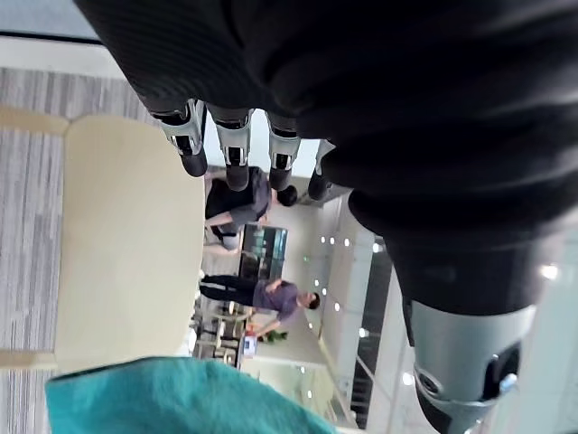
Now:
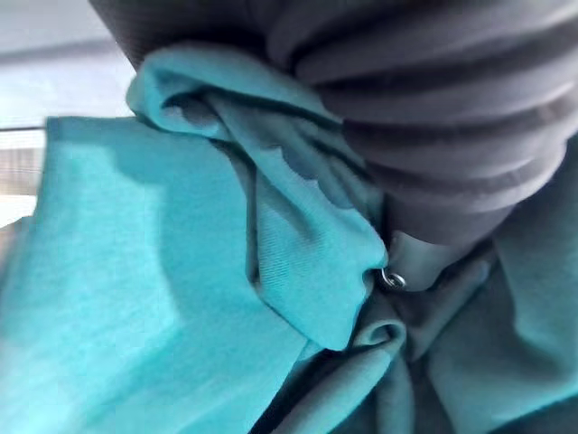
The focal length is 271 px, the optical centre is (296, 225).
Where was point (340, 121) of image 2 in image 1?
moved
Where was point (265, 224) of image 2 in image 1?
out of view
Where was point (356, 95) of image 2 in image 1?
on the gripper
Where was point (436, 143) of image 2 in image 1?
moved
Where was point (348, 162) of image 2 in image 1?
moved
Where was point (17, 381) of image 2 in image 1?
out of view
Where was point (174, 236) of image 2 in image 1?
out of view
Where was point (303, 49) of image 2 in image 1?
on the gripper
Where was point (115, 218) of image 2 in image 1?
out of view
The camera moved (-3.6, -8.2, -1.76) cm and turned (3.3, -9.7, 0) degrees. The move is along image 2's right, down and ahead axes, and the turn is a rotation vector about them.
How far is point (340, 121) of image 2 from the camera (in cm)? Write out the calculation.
In image 1: it moved, so can't triangulate
Depth by eye: about 7.9 cm
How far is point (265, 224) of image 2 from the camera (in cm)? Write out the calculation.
In image 1: out of view, so can't triangulate
Depth by eye: about 7.2 cm
